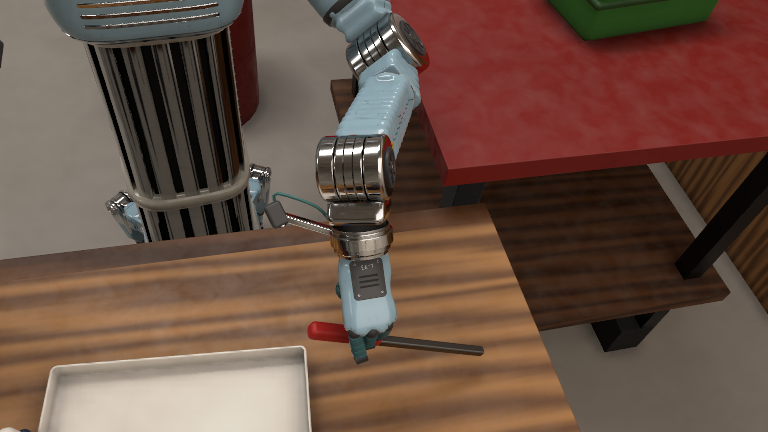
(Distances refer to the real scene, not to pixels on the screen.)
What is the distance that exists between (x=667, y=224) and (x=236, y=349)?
1303 millimetres

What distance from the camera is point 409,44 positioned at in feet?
2.73

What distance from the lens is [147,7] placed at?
86.1 cm

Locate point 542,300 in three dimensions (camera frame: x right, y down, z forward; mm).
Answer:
(380, 203, 1467)

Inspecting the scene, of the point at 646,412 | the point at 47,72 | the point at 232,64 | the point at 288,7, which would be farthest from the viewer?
the point at 288,7

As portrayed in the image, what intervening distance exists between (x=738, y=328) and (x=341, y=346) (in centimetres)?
164.5

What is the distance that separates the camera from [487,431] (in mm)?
755

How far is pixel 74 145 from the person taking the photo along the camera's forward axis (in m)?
2.14

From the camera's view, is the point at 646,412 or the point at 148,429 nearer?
the point at 148,429

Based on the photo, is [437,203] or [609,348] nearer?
[437,203]

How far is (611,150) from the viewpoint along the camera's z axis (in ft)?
3.16

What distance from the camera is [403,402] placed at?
76.7cm

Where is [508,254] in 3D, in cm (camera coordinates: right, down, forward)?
(31.4, 9.7, 154.3)

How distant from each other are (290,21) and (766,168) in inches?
80.25

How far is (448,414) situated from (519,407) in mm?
93

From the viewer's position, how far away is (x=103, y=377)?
2.450 feet

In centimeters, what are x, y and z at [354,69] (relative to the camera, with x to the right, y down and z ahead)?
(-4.1, -20.4, 85.2)

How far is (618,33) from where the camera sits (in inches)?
45.16

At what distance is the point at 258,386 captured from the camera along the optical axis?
2.490 ft

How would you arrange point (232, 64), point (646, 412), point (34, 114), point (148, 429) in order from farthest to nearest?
point (34, 114)
point (646, 412)
point (232, 64)
point (148, 429)

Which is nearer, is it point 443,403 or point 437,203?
point 443,403

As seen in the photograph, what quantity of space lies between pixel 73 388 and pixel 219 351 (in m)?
0.17

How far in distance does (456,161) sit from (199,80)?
0.46 m
